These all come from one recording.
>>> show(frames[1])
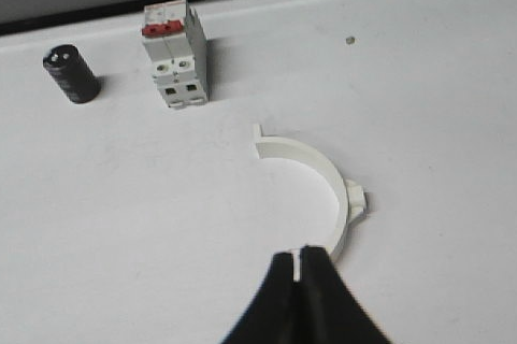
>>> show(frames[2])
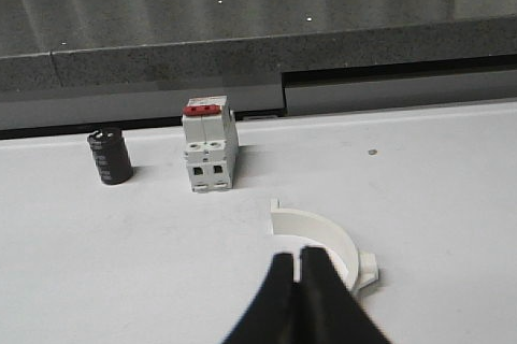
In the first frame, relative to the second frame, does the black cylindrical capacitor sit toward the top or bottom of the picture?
top
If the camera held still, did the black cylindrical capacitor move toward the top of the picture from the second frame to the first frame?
yes
